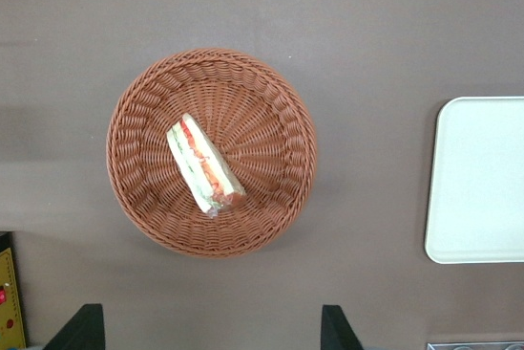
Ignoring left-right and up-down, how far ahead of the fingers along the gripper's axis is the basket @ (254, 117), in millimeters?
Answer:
405 millimeters.
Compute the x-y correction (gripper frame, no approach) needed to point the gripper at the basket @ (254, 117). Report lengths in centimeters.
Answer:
3.1 centimeters right, then 9.6 centimeters up.
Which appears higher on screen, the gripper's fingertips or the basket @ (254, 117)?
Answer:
The basket @ (254, 117).
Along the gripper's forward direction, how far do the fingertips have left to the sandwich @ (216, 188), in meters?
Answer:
0.298 meters.
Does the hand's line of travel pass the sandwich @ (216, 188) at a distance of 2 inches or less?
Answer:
Yes.
